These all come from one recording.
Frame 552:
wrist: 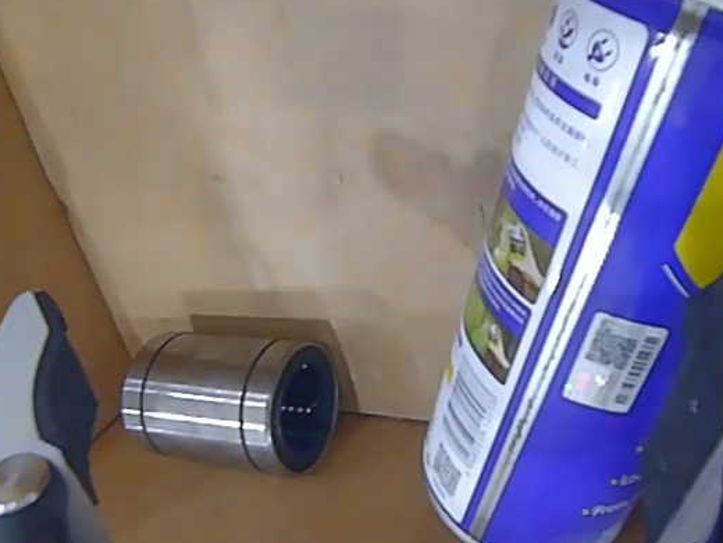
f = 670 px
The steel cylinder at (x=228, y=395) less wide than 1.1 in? No.
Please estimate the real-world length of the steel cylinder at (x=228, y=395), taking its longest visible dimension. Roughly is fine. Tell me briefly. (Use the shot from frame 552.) Around 3 in long.
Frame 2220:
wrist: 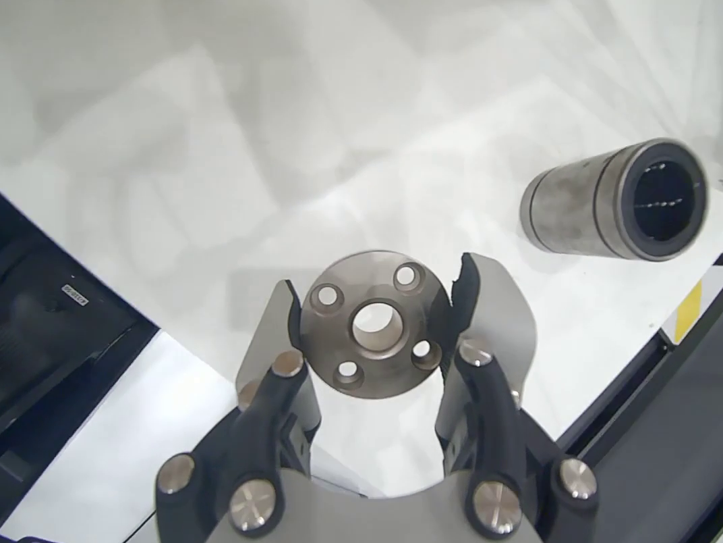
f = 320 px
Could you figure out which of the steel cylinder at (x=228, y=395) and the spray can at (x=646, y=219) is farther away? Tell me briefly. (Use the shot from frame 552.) The steel cylinder is farther.
